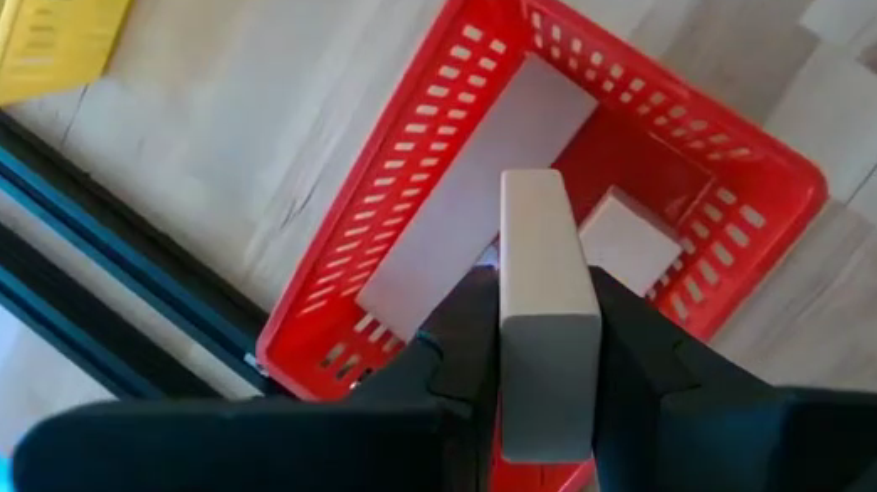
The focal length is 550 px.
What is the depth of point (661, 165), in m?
0.200
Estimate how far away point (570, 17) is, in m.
0.145
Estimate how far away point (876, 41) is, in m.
0.181
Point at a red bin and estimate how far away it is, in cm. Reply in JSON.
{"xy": [782, 182], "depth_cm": 15.0}
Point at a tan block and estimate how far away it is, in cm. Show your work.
Location: (545, 298)
Edges: (499, 316), (600, 316)
Span in the image = 600 - 499 = 101 px
Actual span ≈ 1.5 cm
Distance = focal length × actual span / span in the image = 550 × 1.5 / 101 = 8.2 cm
